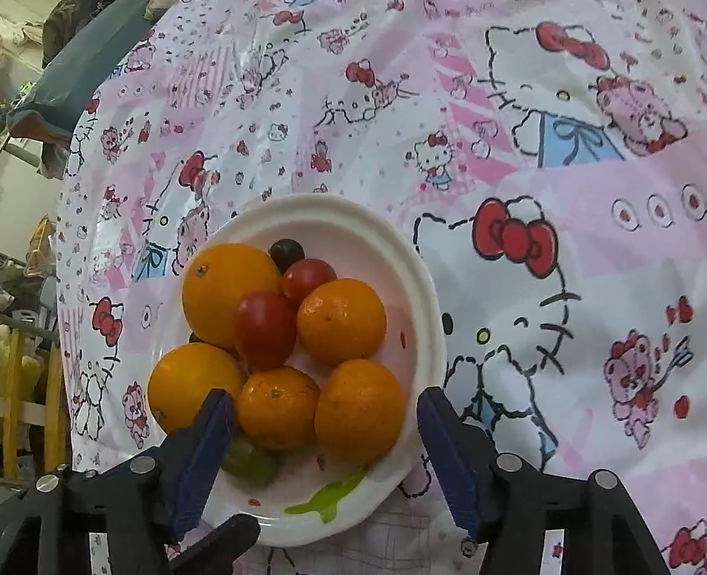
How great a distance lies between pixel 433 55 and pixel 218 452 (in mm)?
273

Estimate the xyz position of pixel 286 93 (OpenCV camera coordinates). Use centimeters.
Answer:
(-5.2, -16.1, 25.7)

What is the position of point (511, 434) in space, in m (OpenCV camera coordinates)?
(0.065, 0.058, 0.125)

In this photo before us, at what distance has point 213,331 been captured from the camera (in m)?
0.181

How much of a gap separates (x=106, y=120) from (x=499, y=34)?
460 millimetres

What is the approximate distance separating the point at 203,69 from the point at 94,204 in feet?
0.720

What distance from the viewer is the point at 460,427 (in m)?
0.092

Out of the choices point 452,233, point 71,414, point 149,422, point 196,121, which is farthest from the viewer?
point 196,121

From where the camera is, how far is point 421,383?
0.461 ft

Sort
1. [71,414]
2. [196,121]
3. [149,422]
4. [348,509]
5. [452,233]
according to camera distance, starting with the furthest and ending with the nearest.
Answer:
[196,121] > [71,414] > [149,422] > [452,233] > [348,509]

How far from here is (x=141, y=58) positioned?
35.7 centimetres

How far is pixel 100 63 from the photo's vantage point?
373 mm

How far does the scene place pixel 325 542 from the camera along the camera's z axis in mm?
146

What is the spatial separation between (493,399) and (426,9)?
29.8cm

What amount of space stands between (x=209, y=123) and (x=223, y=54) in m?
0.128

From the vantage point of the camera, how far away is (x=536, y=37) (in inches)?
6.85

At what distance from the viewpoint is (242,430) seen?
0.165m

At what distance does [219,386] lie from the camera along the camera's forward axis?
16.5 cm

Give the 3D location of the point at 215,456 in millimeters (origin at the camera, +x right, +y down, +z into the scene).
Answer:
(-40, 50, 91)

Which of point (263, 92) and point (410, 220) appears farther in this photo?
point (263, 92)

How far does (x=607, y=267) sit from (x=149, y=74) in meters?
0.532

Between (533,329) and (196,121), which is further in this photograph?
(196,121)

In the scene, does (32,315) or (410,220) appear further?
(32,315)
